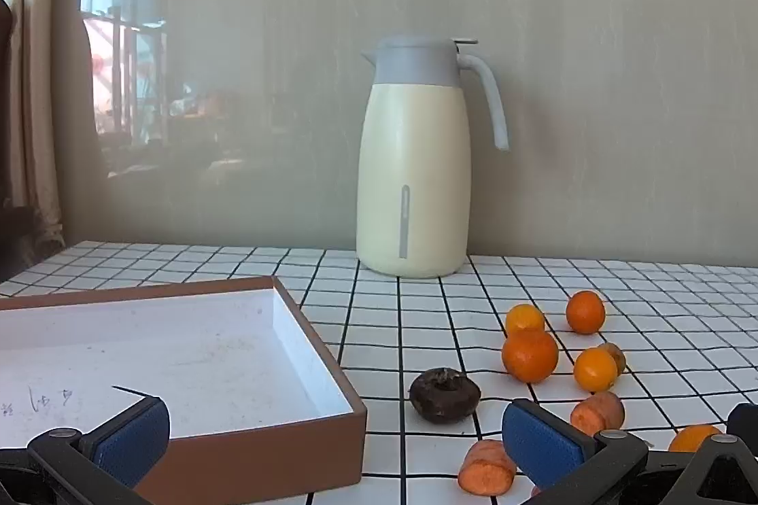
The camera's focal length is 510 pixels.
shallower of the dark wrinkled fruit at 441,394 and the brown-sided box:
The dark wrinkled fruit
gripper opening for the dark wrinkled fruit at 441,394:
3.8 cm
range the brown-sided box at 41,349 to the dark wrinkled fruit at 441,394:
31.1 cm
